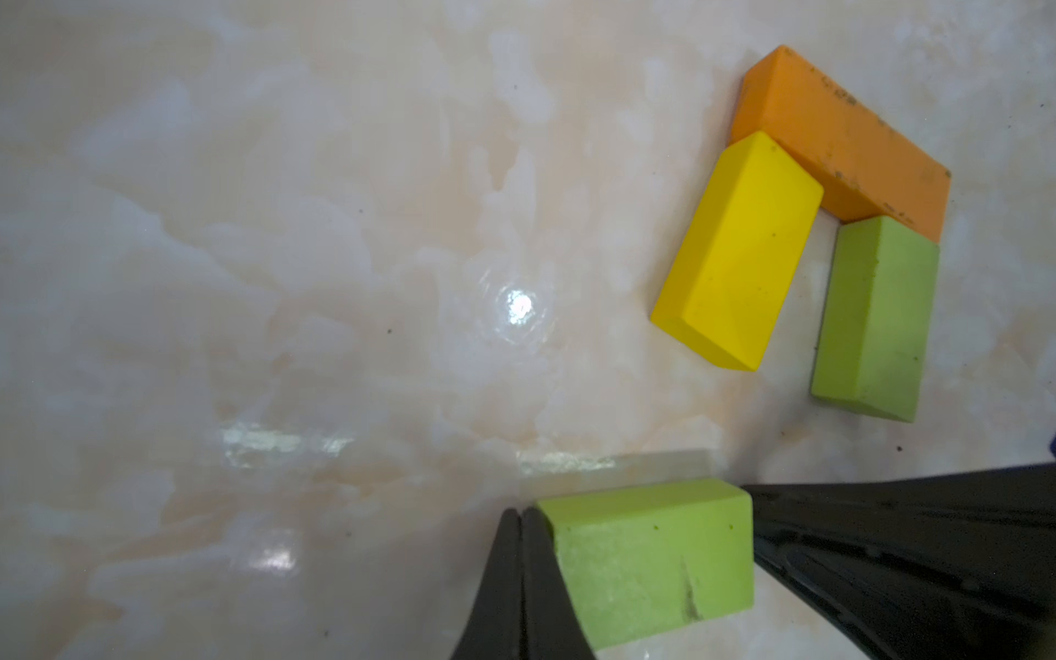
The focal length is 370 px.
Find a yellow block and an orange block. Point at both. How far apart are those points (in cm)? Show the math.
Yellow block: pixel (731, 273), depth ≈ 10.3 cm
Orange block: pixel (874, 170), depth ≈ 12.2 cm
Difference across the image ≈ 6.8 cm
Depth difference = 12.2 − 10.3 = 1.9 cm
Total distance = √(difference across the image² + depth difference²) = √(6.8² + 1.9²) = 7.1 cm
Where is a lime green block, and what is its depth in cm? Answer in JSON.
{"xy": [885, 262], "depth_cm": 12.2}
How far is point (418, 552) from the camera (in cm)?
9.2
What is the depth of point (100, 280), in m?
0.076
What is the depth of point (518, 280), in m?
0.101
